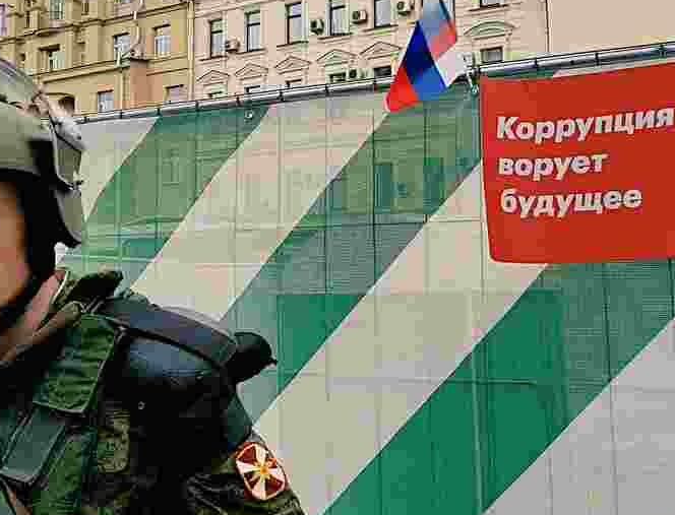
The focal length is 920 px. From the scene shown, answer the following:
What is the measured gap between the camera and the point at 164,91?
3156 centimetres

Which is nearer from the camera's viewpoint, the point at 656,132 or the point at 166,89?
the point at 656,132

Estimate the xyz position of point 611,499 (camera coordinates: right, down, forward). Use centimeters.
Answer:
(96, 85, 329)

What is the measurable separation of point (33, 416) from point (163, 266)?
95.8 inches

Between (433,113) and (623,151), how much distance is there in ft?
2.47

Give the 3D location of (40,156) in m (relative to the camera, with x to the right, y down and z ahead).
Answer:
(-0.53, -0.18, 1.62)

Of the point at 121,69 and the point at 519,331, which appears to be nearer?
the point at 519,331

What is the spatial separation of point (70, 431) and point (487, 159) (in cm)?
222

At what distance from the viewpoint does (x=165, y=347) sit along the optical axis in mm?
1629

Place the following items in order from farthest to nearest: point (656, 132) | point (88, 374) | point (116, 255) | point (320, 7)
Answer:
point (320, 7) → point (116, 255) → point (656, 132) → point (88, 374)

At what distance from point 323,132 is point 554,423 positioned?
1456 millimetres

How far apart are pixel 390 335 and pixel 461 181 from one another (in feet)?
2.17

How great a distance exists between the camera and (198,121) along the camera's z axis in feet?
13.1

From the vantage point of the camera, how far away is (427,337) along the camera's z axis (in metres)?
3.56

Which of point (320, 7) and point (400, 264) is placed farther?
point (320, 7)

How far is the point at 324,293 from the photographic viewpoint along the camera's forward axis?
12.2 ft

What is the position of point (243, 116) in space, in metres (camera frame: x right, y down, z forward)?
(-0.40, -0.61, 3.90)

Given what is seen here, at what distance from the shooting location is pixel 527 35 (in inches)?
986

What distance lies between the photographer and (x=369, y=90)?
3.71 meters

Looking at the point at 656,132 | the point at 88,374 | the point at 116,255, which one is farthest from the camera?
the point at 116,255

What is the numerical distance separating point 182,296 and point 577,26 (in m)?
21.6

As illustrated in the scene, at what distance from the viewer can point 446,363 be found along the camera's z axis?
3529mm

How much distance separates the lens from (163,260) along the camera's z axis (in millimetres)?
3986
